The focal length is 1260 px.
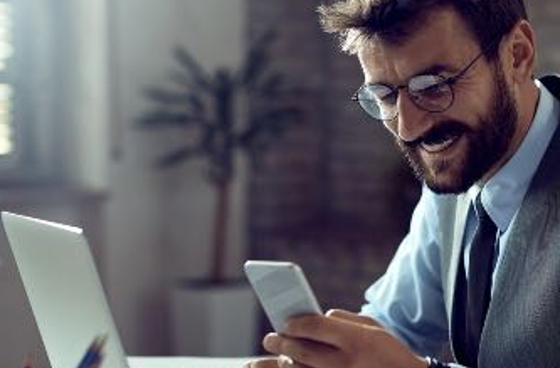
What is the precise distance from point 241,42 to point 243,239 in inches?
34.0

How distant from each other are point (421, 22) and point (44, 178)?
364 cm

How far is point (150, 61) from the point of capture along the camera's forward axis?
5.17m

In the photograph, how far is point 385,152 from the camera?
19.0ft

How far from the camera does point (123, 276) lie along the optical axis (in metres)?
5.11

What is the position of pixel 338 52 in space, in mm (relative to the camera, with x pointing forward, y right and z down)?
(5914, 276, -615)

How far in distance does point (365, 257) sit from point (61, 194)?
48.8 inches

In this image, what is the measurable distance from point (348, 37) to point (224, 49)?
3781 mm

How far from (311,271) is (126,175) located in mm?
882

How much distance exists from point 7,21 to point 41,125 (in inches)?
17.3

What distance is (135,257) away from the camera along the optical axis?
5.16 meters

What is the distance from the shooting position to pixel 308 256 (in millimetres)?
5358

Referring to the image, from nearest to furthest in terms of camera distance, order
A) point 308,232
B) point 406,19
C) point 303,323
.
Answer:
point 303,323, point 406,19, point 308,232

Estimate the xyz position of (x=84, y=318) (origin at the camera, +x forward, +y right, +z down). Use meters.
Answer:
(1.12, -0.17, 0.12)

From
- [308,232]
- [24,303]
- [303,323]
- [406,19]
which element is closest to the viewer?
[303,323]

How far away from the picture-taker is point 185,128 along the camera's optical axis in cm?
529

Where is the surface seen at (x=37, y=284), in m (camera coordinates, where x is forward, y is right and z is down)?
(1.27, -0.24, 0.10)

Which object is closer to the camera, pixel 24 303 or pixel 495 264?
pixel 495 264

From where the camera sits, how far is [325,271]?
528 cm

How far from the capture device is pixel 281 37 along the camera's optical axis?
5730 millimetres

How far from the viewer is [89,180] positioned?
5.08 metres

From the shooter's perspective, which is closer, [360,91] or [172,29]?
[360,91]
